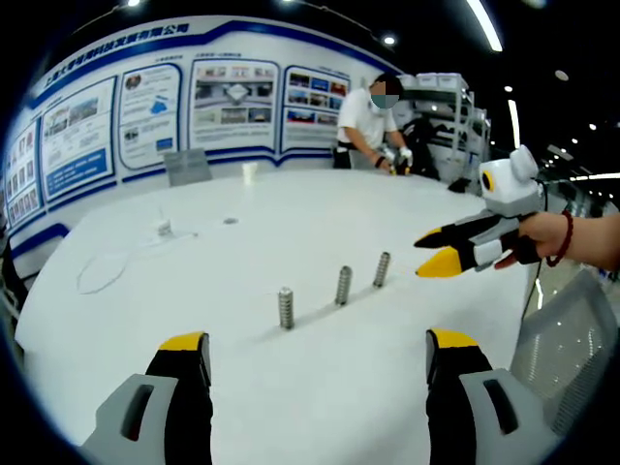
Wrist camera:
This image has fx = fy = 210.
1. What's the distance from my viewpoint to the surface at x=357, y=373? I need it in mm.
174 millimeters.
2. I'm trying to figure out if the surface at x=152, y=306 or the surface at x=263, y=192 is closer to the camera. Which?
The surface at x=152, y=306.
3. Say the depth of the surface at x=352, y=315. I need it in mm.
248 millimeters.
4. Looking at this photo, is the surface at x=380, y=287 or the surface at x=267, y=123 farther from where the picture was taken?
The surface at x=267, y=123.
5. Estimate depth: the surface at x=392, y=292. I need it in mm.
291 millimeters.
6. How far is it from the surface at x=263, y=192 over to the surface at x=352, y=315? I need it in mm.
602 millimeters.
